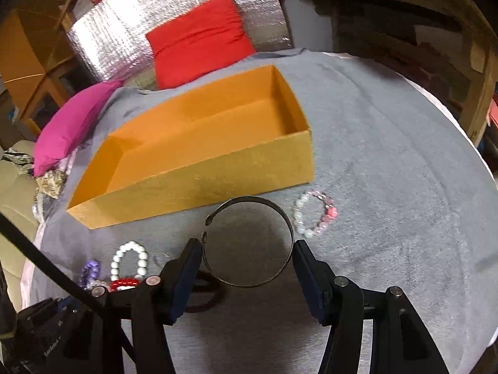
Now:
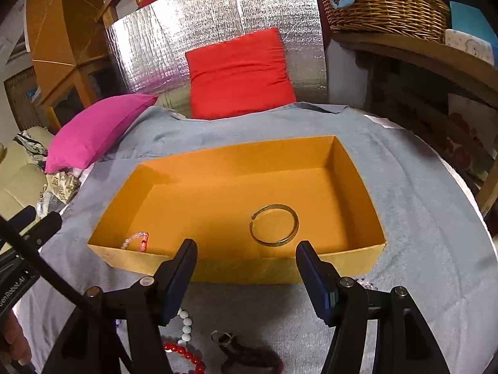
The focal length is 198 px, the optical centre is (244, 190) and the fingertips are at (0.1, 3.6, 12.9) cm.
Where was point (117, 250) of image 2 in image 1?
[85, 202]
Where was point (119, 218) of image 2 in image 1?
[95, 186]
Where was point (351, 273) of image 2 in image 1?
[293, 178]
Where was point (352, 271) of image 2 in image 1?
[290, 174]
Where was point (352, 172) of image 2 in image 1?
[285, 88]
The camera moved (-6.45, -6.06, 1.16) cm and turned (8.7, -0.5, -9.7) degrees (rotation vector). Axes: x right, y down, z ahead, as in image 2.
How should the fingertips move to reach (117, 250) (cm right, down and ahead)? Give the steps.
In image 1: (85, 202)
Lens distortion: too large to triangulate
Depth ≈ 19.3 cm
Right of the camera ≈ -15.1 cm
Down from the camera ≈ 7.0 cm
From the fingertips = (right, down, depth) - fingertips = (-15.1, 7.0, 19.3) - (0.1, 3.6, 12.9) = (-15.2, 3.4, 6.4) cm
Between the fingers? no
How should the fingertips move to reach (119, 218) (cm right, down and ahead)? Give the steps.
In image 1: (95, 186)
Lens distortion: too large to triangulate
Depth ≈ 28.8 cm
Right of the camera ≈ -21.6 cm
Down from the camera ≈ 4.7 cm
From the fingertips = (right, down, depth) - fingertips = (-21.6, 4.7, 28.8) - (0.1, 3.6, 12.9) = (-21.7, 1.1, 15.9) cm
Between the fingers? no
